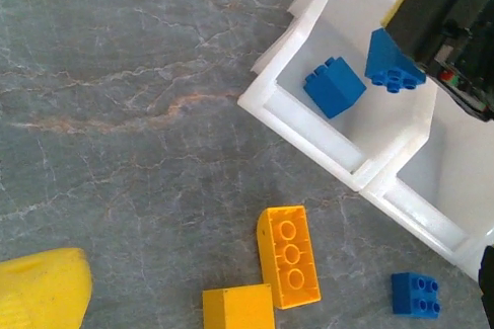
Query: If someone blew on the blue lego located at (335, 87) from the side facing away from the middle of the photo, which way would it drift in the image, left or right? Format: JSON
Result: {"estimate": "left"}
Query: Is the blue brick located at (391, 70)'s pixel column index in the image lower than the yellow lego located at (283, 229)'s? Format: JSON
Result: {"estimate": "no"}
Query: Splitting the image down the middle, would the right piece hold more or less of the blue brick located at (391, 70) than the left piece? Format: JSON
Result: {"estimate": "more"}
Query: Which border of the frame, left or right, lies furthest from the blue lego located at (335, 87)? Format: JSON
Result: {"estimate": "left"}
